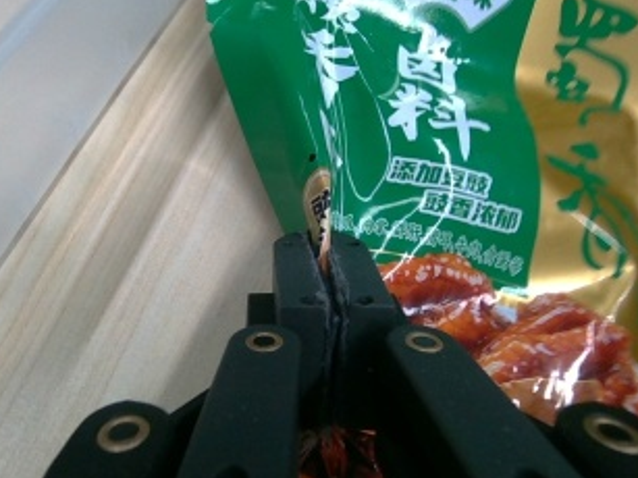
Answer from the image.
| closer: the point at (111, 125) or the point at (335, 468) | point at (335, 468) |
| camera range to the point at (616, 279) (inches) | 5 |
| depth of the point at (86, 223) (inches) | 5 |
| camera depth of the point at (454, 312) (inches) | 4 |
